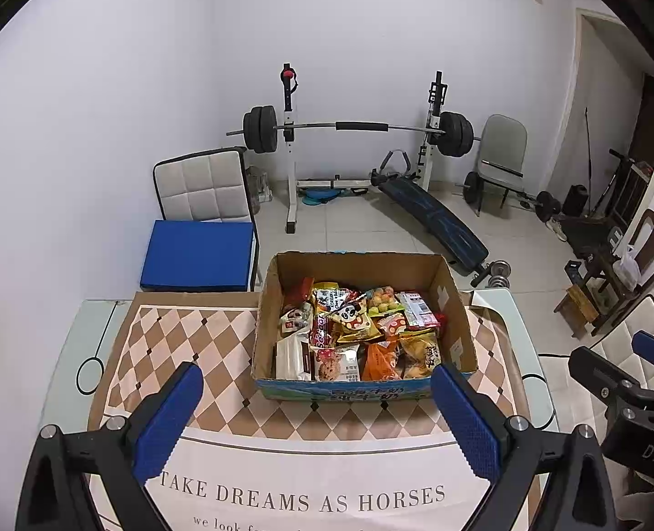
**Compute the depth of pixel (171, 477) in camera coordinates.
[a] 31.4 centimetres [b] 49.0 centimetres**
[a]

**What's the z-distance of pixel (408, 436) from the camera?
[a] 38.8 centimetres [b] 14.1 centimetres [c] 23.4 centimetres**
[a]

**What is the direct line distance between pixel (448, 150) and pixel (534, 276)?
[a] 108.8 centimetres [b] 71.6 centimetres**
[a]

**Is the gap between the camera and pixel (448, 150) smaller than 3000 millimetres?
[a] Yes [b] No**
[a]

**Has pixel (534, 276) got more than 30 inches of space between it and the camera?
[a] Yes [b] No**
[a]

